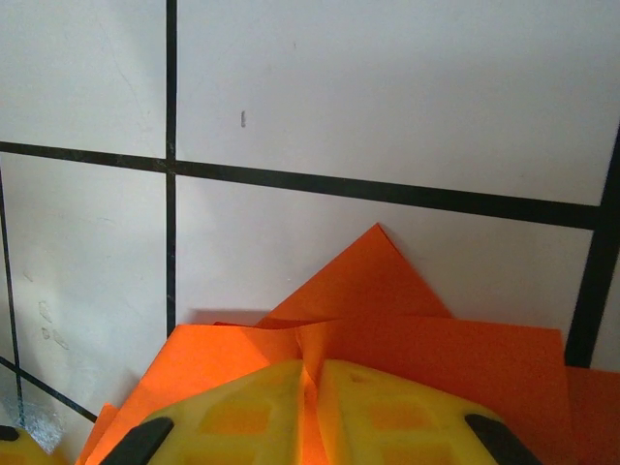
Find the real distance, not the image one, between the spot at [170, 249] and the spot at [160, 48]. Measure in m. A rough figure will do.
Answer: Around 0.05 metres
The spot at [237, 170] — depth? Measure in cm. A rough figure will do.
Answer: Around 10 centimetres
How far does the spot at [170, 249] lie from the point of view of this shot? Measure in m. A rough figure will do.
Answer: Around 0.11 metres
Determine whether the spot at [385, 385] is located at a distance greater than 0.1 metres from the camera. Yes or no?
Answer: No
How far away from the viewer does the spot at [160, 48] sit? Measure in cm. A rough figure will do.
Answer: Around 10 centimetres
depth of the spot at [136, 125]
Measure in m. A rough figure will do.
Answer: Around 0.11 metres
